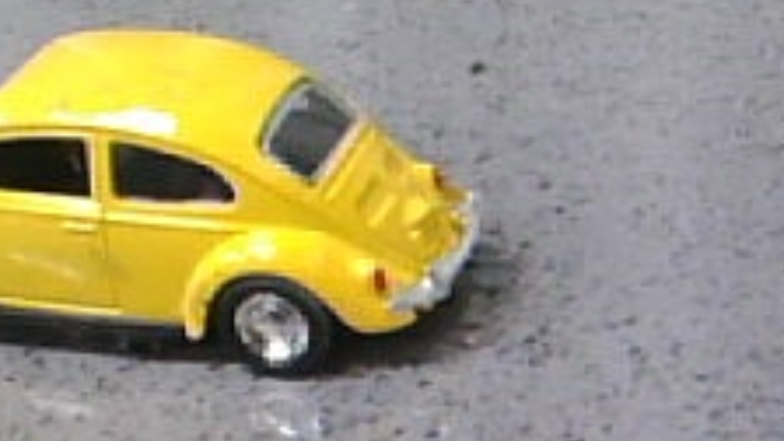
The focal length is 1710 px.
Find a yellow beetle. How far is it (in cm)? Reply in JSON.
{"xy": [183, 183], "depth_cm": 25.6}
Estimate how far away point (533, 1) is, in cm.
39.7
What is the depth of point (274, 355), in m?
0.27
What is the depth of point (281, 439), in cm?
25.2
